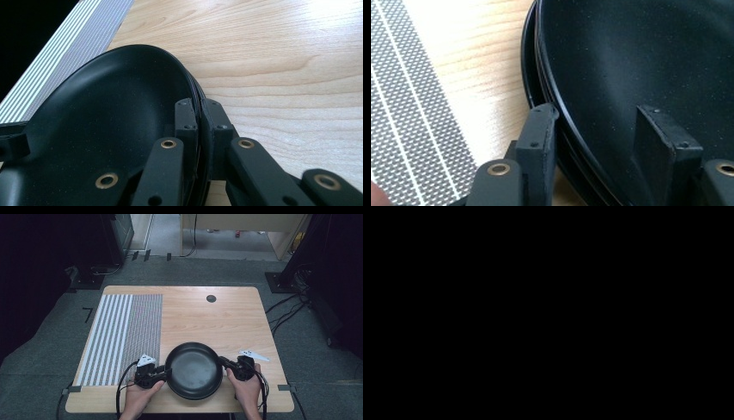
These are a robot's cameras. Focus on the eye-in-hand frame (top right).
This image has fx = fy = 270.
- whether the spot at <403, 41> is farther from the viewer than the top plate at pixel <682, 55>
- no
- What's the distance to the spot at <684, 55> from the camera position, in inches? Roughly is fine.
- approx. 8 in
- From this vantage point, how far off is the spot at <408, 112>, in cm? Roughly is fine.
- approx. 13 cm
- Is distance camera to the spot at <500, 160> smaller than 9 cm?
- yes
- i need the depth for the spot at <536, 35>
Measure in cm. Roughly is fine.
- approx. 11 cm
